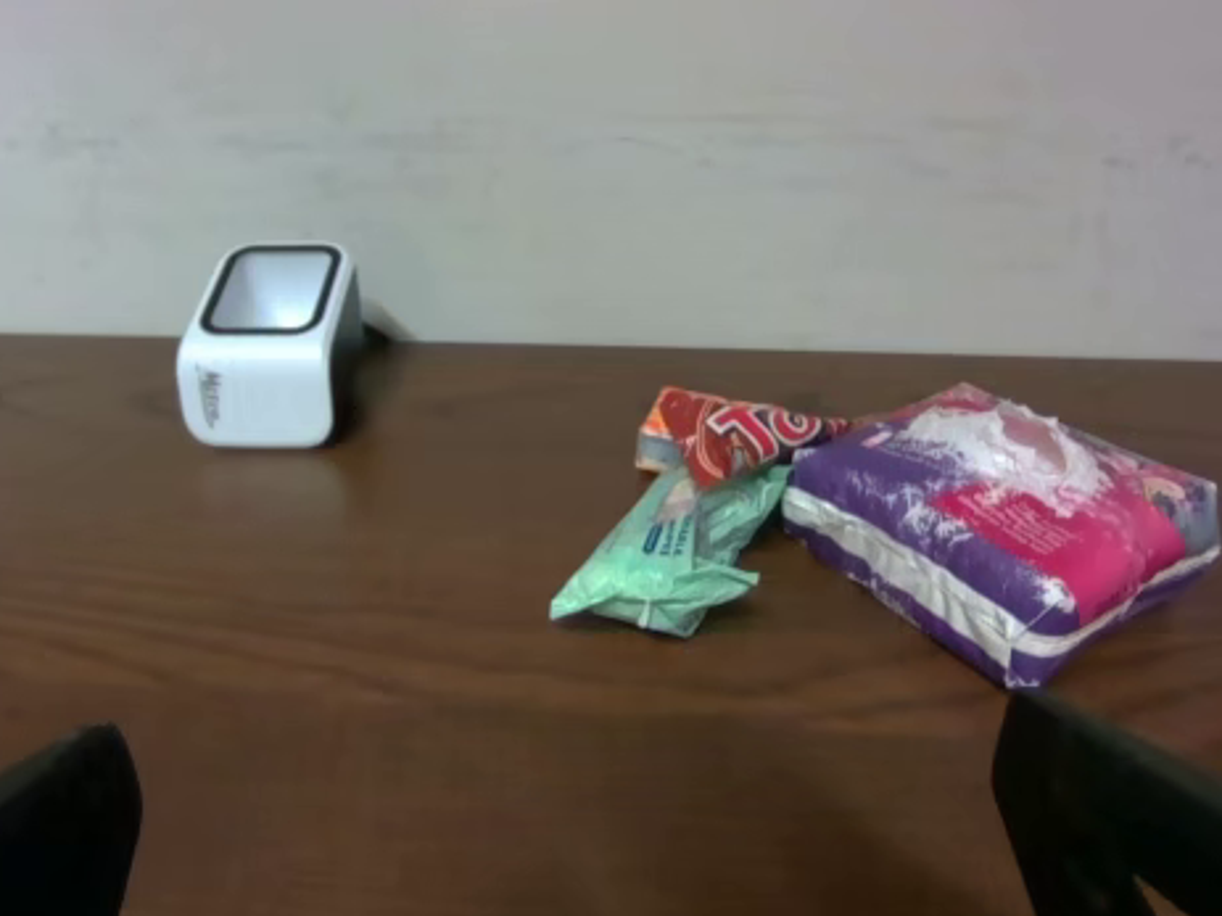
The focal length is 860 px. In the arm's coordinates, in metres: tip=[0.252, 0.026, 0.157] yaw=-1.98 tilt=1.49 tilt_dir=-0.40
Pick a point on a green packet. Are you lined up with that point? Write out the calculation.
Green packet: pixel (671, 553)
Spot straight below the gripper: below the picture
Error right in the picture ≈ 0.047 m
Error up in the picture ≈ 0.221 m
Picture right, in the arm's axes = (cos(yaw), sin(yaw)) = (cos(-1.98), sin(-1.98)) = (-0.398, -0.917)
Picture up, in the arm's axes = (-sin(yaw), cos(yaw)) = (0.917, -0.398)
Move = error right · picture right + error up · picture up = 0.047 · (-0.398, -0.917) + 0.221 · (0.917, -0.398) = (0.184, -0.131) m
New position = tip + move = (0.252, 0.026) + (0.184, -0.131) = (0.436, -0.105) m
Distance to move = √(0.184² + (-0.131)²) = 0.226 m
Lined up (within 0.02 m)? 0.226 ≥ 0.02, so no
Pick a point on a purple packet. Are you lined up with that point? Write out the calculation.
Purple packet: pixel (1004, 523)
Spot straight below the gripper: below the picture
Error right in the picture ≈ 0.171 m
Error up in the picture ≈ 0.209 m
Picture right, in the arm's axes = (cos(yaw), sin(yaw)) = (cos(-1.98), sin(-1.98)) = (-0.398, -0.917)
Picture up, in the arm's axes = (-sin(yaw), cos(yaw)) = (0.917, -0.398)
Move = error right · picture right + error up · picture up = 0.171 · (-0.398, -0.917) + 0.209 · (0.917, -0.398) = (0.124, -0.240) m
New position = tip + move = (0.252, 0.026) + (0.124, -0.240) = (0.376, -0.214) m
Distance to move = √(0.124² + (-0.240)²) = 0.270 m
Lined up (within 0.02 m)? 0.270 ≥ 0.02, so no
